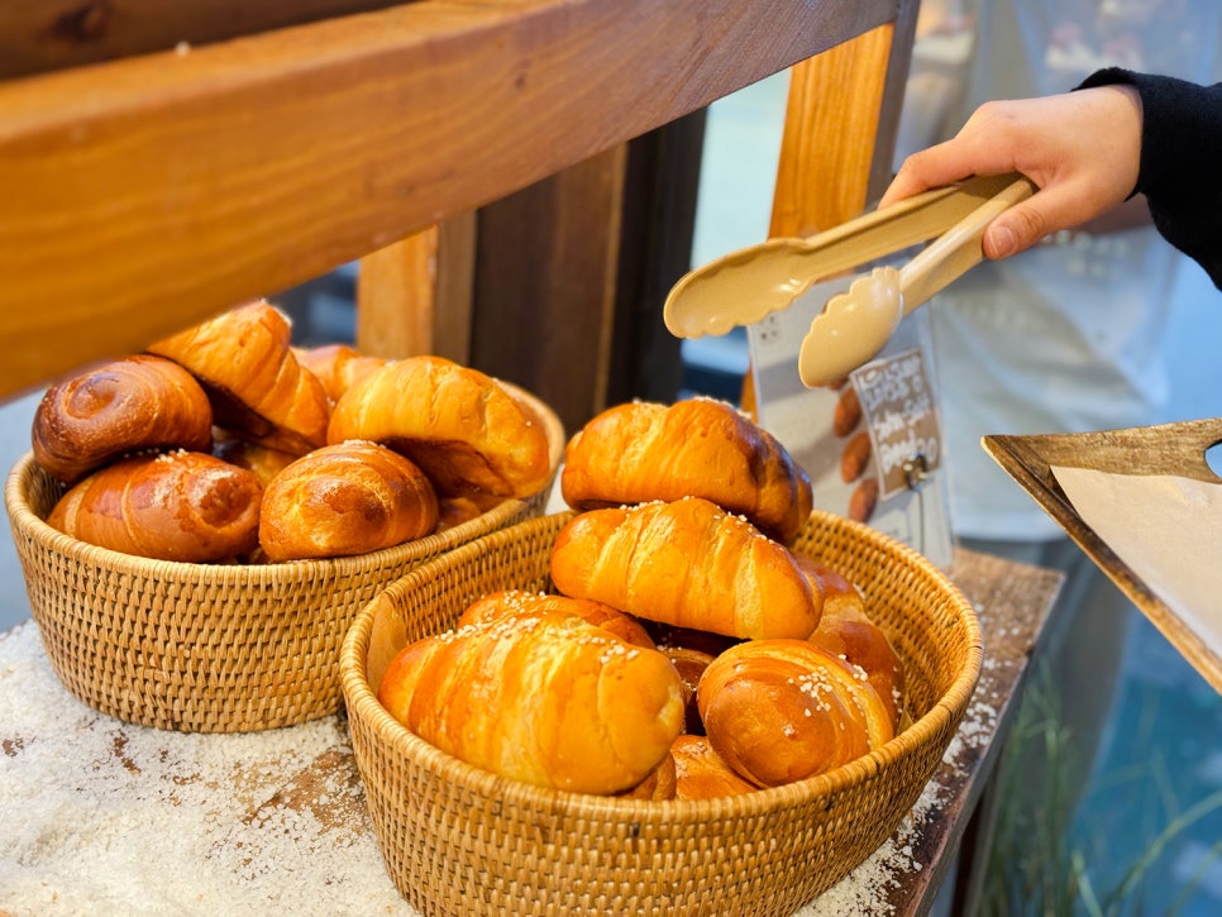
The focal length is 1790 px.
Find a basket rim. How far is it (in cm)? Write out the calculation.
Pixel: (623, 803)
Endpoints: (349, 712), (967, 702)
Span in pixels = sqrt((967 - 349)^2 + (712 - 702)^2) = 618 px
Actual span ≈ 26.4 cm
Distance from the camera = focal length * actual span / span in pixels = 1790 * 26.4 / 618 = 76.5 cm
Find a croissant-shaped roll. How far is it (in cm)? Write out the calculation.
Pixel: (540, 700)
Endpoints: (383, 677), (682, 722)
Span in pixels = sqrt((682 - 383)^2 + (722 - 677)^2) = 302 px
Actual span ≈ 12.6 cm
Distance from the camera = focal length * actual span / span in pixels = 1790 * 12.6 / 302 = 74.7 cm
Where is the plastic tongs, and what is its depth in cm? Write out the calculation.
Pixel: (839, 254)
Endpoints: (672, 333), (1034, 191)
Span in pixels = sqrt((1034 - 672)^2 + (333 - 191)^2) = 389 px
Actual span ≈ 17.9 cm
Distance from the camera = focal length * actual span / span in pixels = 1790 * 17.9 / 389 = 82.4 cm
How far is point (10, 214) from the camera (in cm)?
52.2
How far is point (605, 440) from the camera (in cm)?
92.5
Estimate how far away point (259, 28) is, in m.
0.599
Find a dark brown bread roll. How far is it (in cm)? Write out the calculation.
Pixel: (166, 509)
Endpoints: (52, 509), (257, 509)
Span in pixels = 257 - 52 = 205 px
Actual span ≈ 10.3 cm
Distance from the camera = focal length * actual span / span in pixels = 1790 * 10.3 / 205 = 89.9 cm
